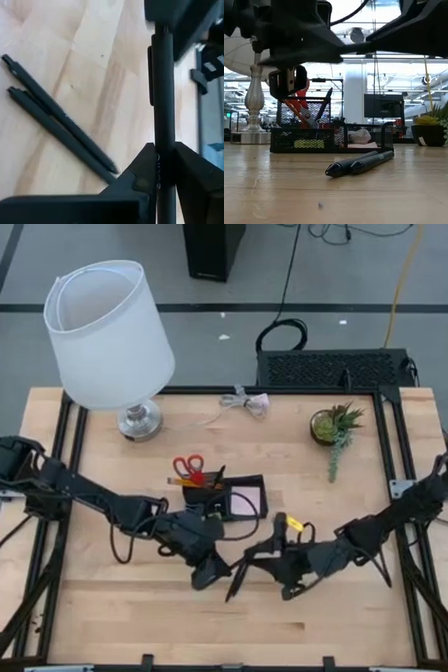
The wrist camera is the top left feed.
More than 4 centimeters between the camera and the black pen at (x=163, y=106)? Yes
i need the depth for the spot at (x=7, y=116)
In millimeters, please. Roughly 169 millimeters
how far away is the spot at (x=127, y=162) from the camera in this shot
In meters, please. Roughly 0.22 meters
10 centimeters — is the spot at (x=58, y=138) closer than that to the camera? No
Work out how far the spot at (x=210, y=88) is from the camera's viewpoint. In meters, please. Roughly 2.09 meters
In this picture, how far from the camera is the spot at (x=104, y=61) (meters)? Roughly 0.24 meters
